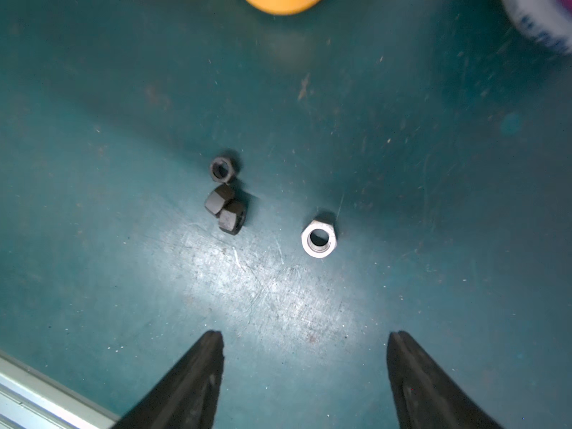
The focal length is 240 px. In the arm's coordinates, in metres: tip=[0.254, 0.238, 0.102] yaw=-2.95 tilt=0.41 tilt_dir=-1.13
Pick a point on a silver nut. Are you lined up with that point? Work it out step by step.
Silver nut: pixel (318, 238)
Going straight down, the gripper lands at: (311, 274)
Offset right in the picture ~ 0.005 m
Offset up in the picture ~ 0.027 m
Picture right, in the arm's axes = (cos(yaw), sin(yaw)) = (cos(-2.95), sin(-2.95)) = (-0.982, -0.190)
Picture up, in the arm's axes = (-sin(yaw), cos(yaw)) = (0.190, -0.982)
Move = offset right * picture right + offset up * picture up = 0.005 * (-0.982, -0.190) + 0.027 * (0.190, -0.982) = (0.000, -0.027) m
Goal = tip + move = (0.254, 0.238) + (0.000, -0.027) = (0.254, 0.211) m
Length of the move = sqrt(0.000**2 + (-0.027)**2) = 0.027 m
Lined up (within 0.02 m)? 0.027 >= 0.02, so no
